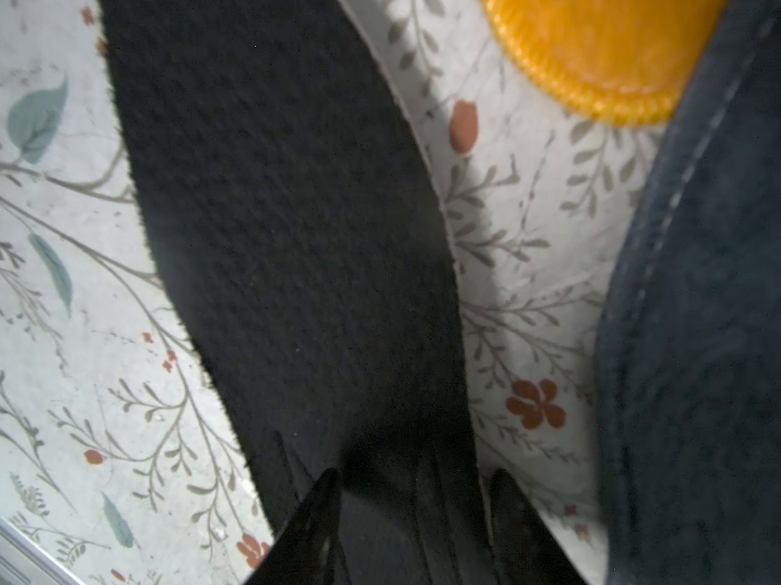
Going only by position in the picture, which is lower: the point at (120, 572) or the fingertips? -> The point at (120, 572).
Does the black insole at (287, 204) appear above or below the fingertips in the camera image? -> Above.
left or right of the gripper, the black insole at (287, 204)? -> Left.
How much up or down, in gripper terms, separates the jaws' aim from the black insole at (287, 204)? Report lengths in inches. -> 2.7 inches up.
